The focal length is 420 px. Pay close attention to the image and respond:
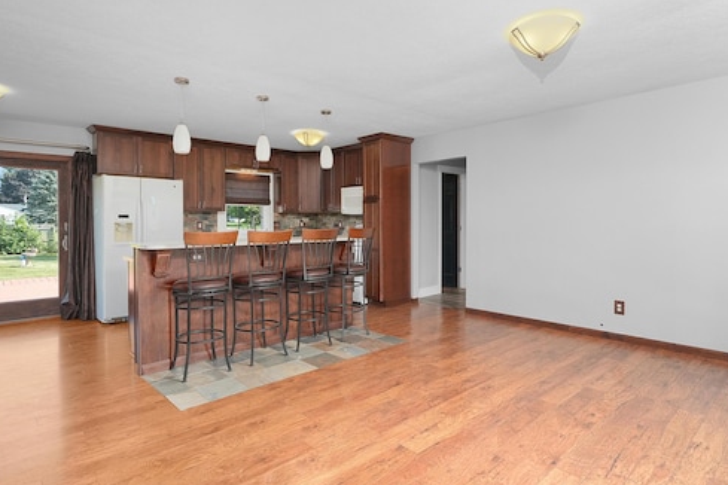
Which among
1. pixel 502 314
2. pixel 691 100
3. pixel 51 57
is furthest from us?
pixel 502 314

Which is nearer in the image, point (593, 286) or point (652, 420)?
point (652, 420)

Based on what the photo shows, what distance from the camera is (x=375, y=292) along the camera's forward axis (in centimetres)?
622

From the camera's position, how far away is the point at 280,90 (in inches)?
156

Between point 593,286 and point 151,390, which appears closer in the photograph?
point 151,390

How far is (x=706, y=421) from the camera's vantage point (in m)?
2.62

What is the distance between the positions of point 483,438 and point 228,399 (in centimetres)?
171

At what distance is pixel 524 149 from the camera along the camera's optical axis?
16.6 feet

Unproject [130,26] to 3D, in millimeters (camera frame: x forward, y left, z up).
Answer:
(2638, 1503, 1398)

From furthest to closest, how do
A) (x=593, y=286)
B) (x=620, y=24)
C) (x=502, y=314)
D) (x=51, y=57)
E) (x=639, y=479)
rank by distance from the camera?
(x=502, y=314), (x=593, y=286), (x=51, y=57), (x=620, y=24), (x=639, y=479)

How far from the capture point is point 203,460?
87.8 inches

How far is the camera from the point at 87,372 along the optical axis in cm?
352

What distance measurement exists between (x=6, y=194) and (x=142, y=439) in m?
4.61

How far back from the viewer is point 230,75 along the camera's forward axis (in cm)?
355

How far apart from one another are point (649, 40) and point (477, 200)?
290 cm

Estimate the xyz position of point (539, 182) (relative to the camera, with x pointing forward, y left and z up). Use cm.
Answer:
(493, -210, 73)

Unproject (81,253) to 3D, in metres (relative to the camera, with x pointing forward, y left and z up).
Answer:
(5.44, 3.68, -0.13)

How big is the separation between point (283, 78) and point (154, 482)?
3.07m

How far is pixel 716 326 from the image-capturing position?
377 cm

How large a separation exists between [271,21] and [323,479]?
2.64m

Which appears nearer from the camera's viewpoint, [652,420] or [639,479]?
[639,479]

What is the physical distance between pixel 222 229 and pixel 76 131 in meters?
2.34

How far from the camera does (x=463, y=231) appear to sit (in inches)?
300
